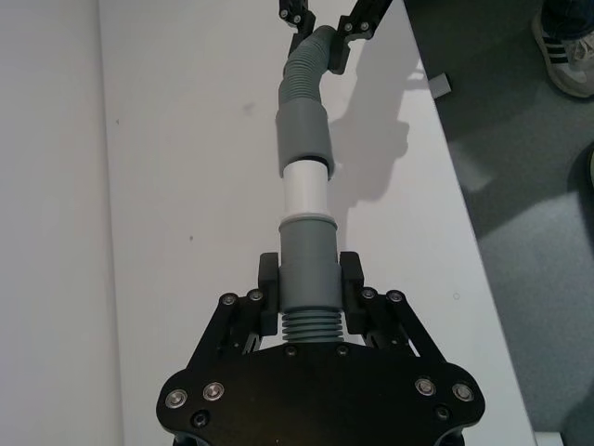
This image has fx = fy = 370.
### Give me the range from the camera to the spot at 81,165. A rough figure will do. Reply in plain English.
The spot at 81,165 appears at a camera distance of 21 inches.

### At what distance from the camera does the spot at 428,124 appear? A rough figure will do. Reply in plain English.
Relative to the camera, the spot at 428,124 sits at a depth of 13 inches.

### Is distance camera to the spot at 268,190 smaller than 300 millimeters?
No.

